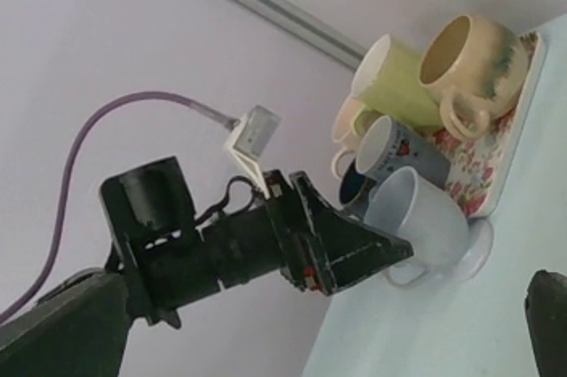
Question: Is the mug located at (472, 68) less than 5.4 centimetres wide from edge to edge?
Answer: No

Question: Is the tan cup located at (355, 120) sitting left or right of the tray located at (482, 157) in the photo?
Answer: Left

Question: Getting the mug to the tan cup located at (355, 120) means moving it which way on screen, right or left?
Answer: Left

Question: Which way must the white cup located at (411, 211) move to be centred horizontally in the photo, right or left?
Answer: Left

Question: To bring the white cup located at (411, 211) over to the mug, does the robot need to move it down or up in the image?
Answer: Up

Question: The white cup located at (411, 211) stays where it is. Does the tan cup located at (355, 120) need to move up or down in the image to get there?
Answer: Down

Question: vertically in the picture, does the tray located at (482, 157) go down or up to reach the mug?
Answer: Up

